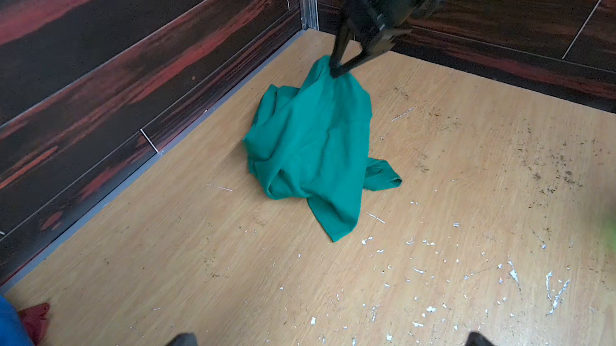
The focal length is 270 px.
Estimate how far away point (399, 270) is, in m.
0.36
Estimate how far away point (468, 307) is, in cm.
33.1
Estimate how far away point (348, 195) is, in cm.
40.0
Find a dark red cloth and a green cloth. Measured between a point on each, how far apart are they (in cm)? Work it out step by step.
Dark red cloth: at (32, 315), depth ≈ 35.4 cm
Green cloth: at (307, 137), depth ≈ 41.3 cm
Difference in the image plane ≈ 42.0 cm
Depth difference = 41.3 - 35.4 = 5.9 cm
Distance = √(difference in the image plane² + depth difference²) = √(42.0² + 5.9²) = 42.4 cm
